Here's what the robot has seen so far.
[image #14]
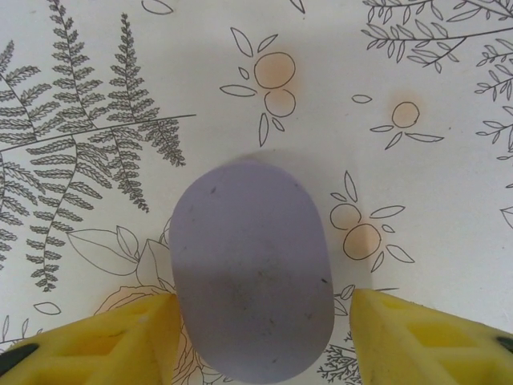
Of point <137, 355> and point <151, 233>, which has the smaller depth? Going with point <137, 355>.
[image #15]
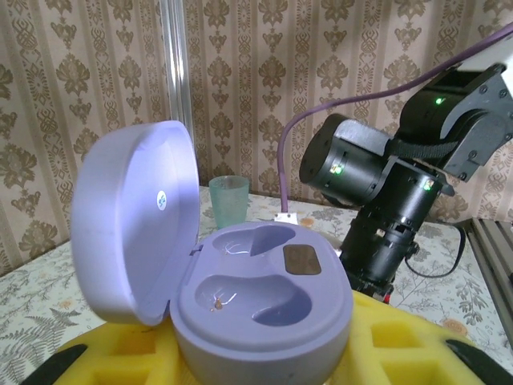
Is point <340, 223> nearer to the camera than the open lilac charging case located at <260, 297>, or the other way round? the open lilac charging case located at <260, 297>
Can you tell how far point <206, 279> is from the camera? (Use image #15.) Maybe 7.1 cm.
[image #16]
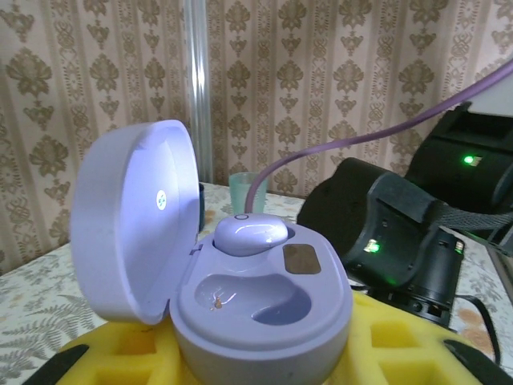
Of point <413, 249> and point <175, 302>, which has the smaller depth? Closer: point <175, 302>
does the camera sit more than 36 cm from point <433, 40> yep
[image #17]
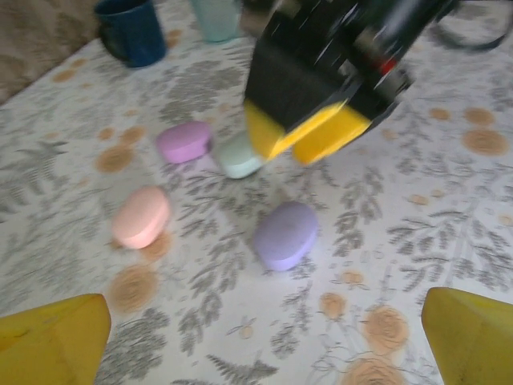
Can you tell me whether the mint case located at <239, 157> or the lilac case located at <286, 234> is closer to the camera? The lilac case, by the look of it.
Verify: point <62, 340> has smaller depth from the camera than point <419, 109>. yep
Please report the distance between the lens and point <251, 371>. Looks like 20.9 cm.
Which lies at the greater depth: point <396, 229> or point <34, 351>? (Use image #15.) Point <34, 351> is further away.
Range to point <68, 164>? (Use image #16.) Around 57.0 cm.
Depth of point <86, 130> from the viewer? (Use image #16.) 59.2 cm.
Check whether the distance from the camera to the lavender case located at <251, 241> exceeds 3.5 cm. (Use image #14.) yep
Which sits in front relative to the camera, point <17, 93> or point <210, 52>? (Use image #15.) Point <17, 93>.
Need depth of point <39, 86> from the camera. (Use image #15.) The depth is 51.9 cm.
